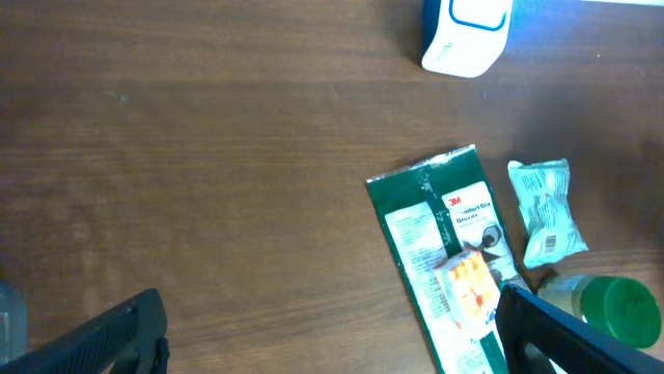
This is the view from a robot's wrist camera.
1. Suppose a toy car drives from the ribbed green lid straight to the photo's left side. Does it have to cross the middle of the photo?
yes
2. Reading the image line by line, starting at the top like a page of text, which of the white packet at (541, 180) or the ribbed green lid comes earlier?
the white packet
